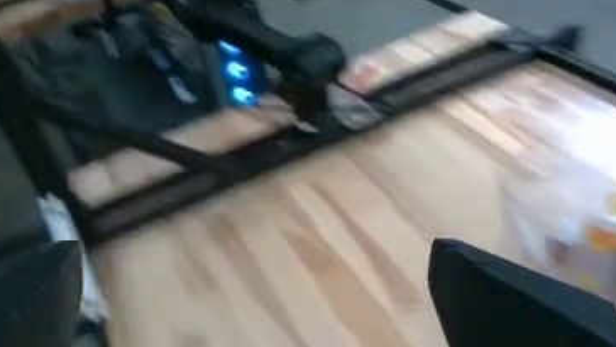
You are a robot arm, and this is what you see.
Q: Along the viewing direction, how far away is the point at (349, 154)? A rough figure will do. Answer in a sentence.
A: Its depth is about 0.78 m.
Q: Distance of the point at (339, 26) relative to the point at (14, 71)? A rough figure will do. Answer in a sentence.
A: My estimate is 2.53 m.
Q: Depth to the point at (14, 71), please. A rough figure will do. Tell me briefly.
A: Somewhere near 0.53 m.
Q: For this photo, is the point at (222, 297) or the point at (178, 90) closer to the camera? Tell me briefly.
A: the point at (222, 297)
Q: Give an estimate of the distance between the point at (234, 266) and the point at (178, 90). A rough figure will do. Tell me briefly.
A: approx 1.58 m
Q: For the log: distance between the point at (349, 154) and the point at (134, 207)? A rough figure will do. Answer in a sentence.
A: That's roughly 0.31 m.
